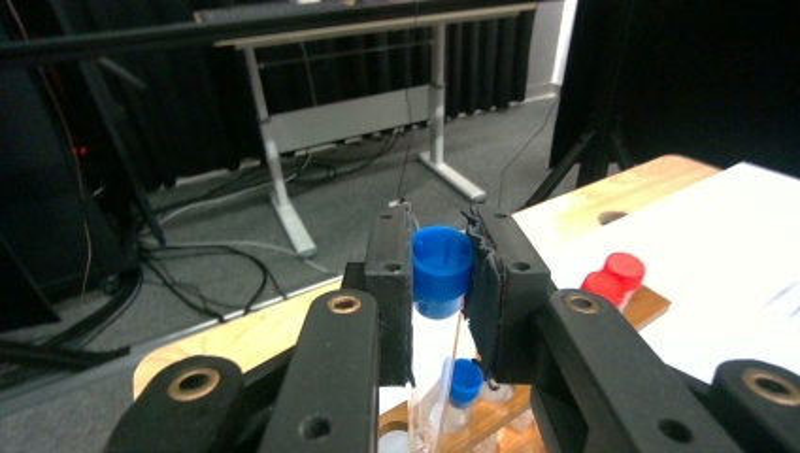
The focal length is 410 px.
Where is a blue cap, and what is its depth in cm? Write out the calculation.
Location: (440, 259)
Edge pixels: (442, 225), (442, 318)
Apparent span = 318 - 225 = 93 px
Actual span ≈ 2.2 cm
Distance = focal length × actual span / apparent span = 410 × 2.2 / 93 = 9.7 cm
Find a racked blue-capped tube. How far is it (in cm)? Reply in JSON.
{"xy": [463, 378], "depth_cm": 17.5}
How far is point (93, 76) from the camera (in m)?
1.06
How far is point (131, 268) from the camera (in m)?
1.32
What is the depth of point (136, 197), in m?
1.23
